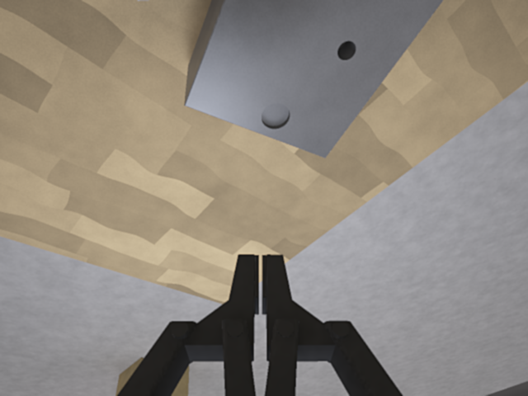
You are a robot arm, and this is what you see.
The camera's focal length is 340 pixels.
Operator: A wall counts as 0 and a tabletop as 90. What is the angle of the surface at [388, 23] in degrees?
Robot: 90
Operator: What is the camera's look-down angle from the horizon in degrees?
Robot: 46
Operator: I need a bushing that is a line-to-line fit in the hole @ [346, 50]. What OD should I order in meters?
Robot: 0.009
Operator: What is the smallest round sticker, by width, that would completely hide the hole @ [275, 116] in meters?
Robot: 0.015
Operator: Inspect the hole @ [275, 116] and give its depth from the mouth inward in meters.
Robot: 0.003
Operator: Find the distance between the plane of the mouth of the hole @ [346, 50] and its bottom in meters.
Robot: 0.015
